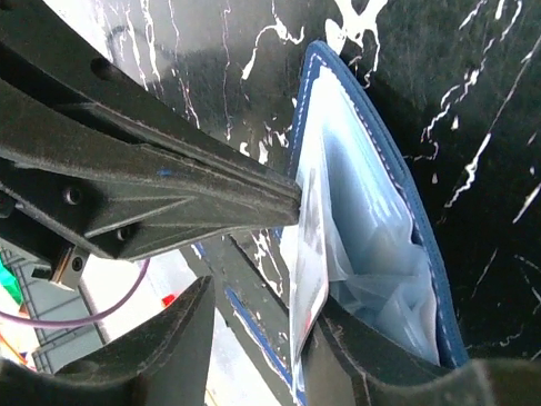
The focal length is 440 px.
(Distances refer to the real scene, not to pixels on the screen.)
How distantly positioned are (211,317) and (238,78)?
0.11 meters

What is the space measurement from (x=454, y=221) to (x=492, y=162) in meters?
0.02

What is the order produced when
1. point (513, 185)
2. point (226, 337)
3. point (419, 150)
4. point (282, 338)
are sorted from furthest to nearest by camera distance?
point (226, 337), point (282, 338), point (419, 150), point (513, 185)

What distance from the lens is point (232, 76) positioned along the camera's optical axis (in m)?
0.19

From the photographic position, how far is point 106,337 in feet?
7.43

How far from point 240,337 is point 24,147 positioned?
27.7 centimetres

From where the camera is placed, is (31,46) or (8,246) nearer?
(31,46)

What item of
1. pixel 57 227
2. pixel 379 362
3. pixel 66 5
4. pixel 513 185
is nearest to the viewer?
pixel 379 362

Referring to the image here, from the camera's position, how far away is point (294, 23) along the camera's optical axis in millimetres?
143

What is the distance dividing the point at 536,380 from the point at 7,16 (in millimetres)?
147

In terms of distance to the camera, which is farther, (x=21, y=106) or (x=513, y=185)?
(x=21, y=106)

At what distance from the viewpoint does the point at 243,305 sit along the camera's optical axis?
0.33 m

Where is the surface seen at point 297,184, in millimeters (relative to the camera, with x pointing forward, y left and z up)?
(159, -10, 7)

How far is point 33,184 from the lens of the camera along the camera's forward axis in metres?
0.14

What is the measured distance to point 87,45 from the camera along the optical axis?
0.457ft

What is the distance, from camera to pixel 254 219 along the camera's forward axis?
0.16 metres

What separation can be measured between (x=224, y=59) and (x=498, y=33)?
0.413ft

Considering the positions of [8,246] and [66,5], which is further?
[66,5]

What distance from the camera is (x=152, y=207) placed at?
0.16 metres

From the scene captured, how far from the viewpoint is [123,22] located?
11.80 inches

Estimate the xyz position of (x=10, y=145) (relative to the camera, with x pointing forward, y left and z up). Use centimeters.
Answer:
(11.8, 7.1, 1.6)

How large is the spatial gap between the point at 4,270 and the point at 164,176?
2926 millimetres

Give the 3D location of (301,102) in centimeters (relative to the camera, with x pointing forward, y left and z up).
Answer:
(15.2, -1.1, 3.4)
